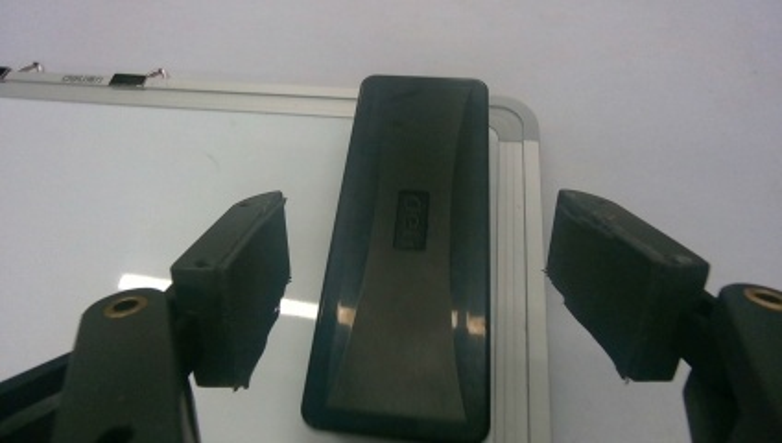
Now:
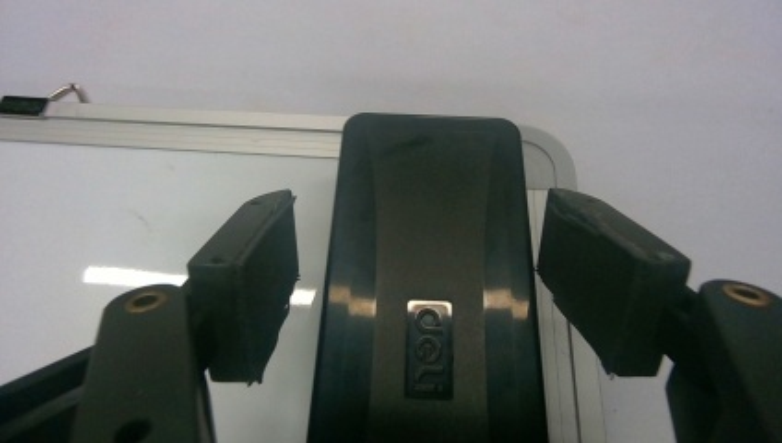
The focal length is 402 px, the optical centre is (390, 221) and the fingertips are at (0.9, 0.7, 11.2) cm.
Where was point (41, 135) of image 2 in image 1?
[140, 101]
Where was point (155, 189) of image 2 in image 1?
[222, 139]
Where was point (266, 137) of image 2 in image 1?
[303, 102]
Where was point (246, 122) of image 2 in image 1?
[289, 92]
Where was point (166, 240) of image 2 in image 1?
[230, 177]
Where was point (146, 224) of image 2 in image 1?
[217, 165]
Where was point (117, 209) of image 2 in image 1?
[194, 153]
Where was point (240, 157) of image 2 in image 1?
[284, 118]
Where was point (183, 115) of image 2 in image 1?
[243, 87]
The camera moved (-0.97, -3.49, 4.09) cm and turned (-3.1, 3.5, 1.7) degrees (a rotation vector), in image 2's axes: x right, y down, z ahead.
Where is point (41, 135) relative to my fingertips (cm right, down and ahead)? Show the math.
Match in image 1: (140, 101)
Lens distortion: small
Without the rotation = (140, 101) rotated by (3.1, -3.5, -1.7) degrees = (96, 80)
Parallax in x = 96 - 41 = 55 px
Pixels from centre = 96 - 390 = -294 px
Depth = (focal length * move right - pixels from centre * move ahead) / parallax = (402 * (-0.97) - (-294) * 4.09) / 55 = (-389.94 - (-1202.46)) / 55 = 812.52 / 55 = 14.8 cm
Right of the camera = (x - centre x) * depth / focal length = (41 - 390) * 14.8 / 402 = -12.8 cm
Down from the camera = (y - centre y) * depth / focal length = (135 - 221) * 14.8 / 402 = -3.2 cm
Offset = (right, down, depth) - fingertips = (-12.8, -3.2, 14.8) - (0.9, 0.7, 11.2) = (-13.7, -3.9, 3.6) cm
Would the fingertips close on that exact spot? no
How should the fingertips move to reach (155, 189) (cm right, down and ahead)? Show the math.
Match in image 1: (222, 139)
Lens distortion: small
Without the rotation = (222, 139) rotated by (3.1, -3.5, -1.7) degrees = (187, 119)
Parallax in y = 119 - 189 = -70 px
Pixels from centre = 119 - 221 = -102 px
Depth = (focal length * move down - pixels from centre * move ahead) / parallax = (402 * (-3.49) - (-102) * 4.09) / (-70) = (-1402.98 - (-417.18)) / (-70) = -985.8 / (-70) = 14.1 cm
Right of the camera = (x - centre x) * depth / focal length = (155 - 390) * 14.1 / 402 = -8.2 cm
Down from the camera = (y - centre y) * depth / focal length = (189 - 221) * 14.1 / 402 = -1.1 cm
Offset = (right, down, depth) - fingertips = (-8.2, -1.1, 14.1) - (0.9, 0.7, 11.2) = (-9.1, -1.8, 2.9) cm
Would the fingertips close on that exact spot? no
